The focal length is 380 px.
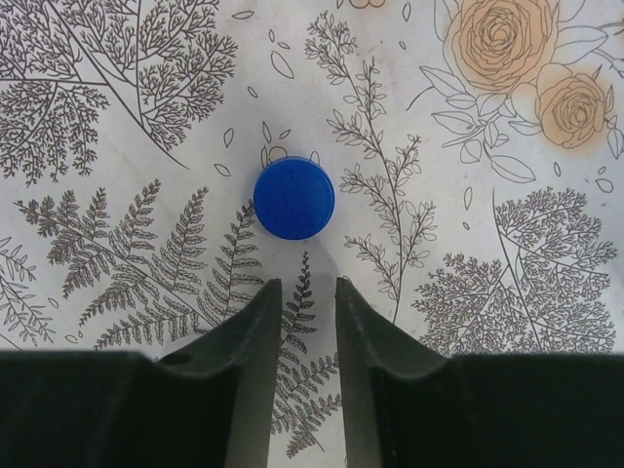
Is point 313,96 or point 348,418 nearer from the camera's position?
point 348,418

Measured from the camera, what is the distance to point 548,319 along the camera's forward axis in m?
0.17

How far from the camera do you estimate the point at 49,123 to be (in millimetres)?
137

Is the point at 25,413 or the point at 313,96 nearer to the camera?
the point at 25,413

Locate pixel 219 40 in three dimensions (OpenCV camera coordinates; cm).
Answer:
(-3.2, -6.9, 13.3)

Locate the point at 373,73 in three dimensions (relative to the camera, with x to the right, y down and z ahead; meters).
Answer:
(0.022, -0.060, 0.139)

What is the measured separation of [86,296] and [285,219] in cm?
8.7

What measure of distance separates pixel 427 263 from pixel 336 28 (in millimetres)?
96

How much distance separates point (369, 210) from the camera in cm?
15.1

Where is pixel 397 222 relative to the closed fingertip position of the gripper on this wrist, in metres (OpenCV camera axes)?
(0.035, -0.025, 0.003)

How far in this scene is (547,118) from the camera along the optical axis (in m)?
0.15

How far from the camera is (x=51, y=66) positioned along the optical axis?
0.434 ft

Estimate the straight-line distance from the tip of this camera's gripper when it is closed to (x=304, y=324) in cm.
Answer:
2.1

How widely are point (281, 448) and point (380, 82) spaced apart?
16.3cm

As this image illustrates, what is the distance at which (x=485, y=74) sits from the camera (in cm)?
14.1

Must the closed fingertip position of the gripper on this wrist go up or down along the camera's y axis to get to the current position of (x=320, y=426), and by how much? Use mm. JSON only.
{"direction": "down", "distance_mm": 67}

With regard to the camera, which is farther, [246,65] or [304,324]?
[304,324]

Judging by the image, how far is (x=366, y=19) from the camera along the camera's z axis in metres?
0.13

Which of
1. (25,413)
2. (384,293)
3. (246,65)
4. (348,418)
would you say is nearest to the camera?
(25,413)

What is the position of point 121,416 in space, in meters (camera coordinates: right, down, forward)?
(-0.017, 0.015, 0.033)

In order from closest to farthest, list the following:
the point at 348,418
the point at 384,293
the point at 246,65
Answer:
the point at 348,418 < the point at 246,65 < the point at 384,293

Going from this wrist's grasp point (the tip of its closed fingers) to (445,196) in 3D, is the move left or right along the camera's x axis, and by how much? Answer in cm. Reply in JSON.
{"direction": "right", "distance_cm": 5.4}

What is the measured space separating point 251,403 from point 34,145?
12.7 cm

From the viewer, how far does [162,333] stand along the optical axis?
159 millimetres

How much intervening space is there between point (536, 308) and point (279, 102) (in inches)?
5.44

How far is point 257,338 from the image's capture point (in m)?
0.09

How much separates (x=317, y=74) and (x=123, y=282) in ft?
0.36
